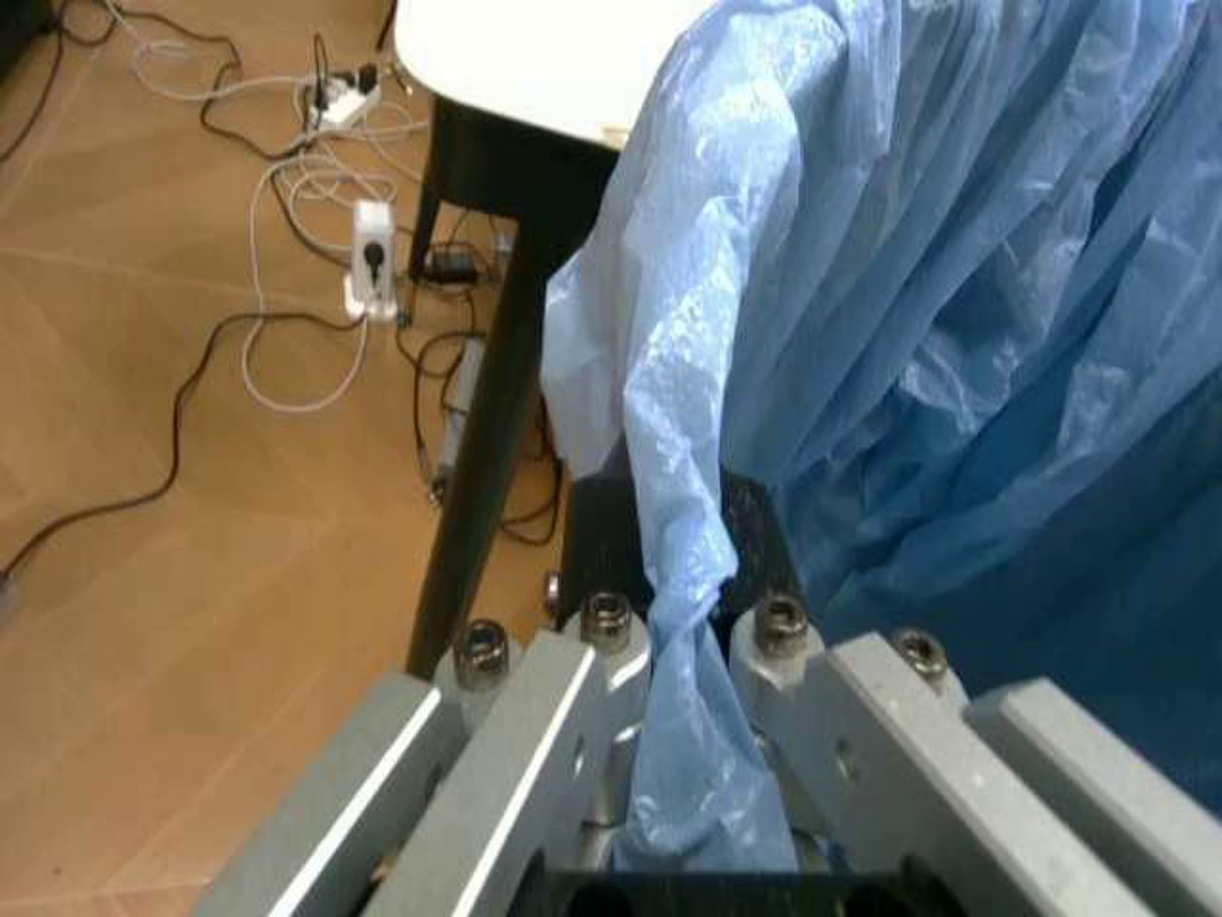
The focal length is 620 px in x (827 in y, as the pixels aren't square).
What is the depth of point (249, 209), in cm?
124.4
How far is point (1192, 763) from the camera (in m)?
0.186
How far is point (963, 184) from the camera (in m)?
0.150
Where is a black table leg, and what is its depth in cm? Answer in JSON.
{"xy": [506, 390], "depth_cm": 40.4}
